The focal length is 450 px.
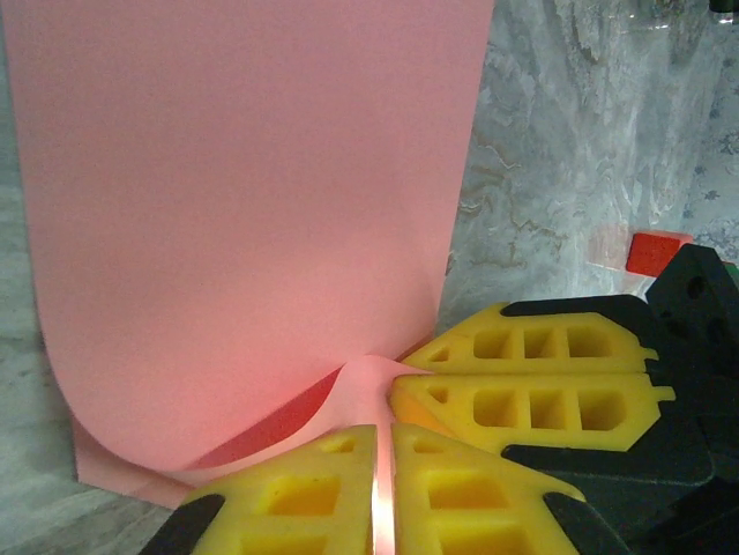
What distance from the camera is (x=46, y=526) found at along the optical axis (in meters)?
0.070

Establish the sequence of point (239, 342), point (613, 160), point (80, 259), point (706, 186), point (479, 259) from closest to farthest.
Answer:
point (80, 259), point (239, 342), point (479, 259), point (613, 160), point (706, 186)

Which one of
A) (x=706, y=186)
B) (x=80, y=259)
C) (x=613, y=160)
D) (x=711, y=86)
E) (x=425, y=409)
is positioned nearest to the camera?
(x=80, y=259)

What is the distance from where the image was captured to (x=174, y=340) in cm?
7.8

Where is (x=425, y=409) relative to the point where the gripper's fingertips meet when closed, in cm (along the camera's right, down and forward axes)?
(1.1, -0.2, 1.9)

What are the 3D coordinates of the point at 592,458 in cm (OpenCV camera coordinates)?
(4.6, 3.8, 9.4)

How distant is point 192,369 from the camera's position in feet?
0.268

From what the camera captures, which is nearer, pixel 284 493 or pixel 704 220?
pixel 284 493

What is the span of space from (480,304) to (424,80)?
84 mm

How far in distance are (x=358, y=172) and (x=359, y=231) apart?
0.014 metres

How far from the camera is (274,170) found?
8.5cm

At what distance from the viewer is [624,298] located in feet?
0.408

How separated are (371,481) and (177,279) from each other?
1.78 inches

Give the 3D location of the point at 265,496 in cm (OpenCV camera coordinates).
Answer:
(-1.6, 3.2, 6.6)

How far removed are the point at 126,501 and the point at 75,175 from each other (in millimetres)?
56

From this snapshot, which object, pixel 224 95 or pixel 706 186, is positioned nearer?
pixel 224 95

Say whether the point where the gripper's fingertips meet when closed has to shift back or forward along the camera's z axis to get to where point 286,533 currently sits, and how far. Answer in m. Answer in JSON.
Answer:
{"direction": "back", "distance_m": 0.035}

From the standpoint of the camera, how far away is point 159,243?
72 mm

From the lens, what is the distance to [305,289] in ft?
0.321

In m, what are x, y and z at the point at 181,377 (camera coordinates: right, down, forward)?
(-0.034, 0.018, 0.080)

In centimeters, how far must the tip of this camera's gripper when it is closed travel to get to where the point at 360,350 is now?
3.0

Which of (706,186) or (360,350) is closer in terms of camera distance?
(360,350)

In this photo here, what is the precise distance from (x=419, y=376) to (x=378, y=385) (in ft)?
0.037

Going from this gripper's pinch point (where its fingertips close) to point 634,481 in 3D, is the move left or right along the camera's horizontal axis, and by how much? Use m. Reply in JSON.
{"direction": "right", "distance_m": 0.051}

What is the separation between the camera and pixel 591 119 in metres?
0.204

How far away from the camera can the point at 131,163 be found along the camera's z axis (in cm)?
6.6

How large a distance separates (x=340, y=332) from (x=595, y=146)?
17.3cm
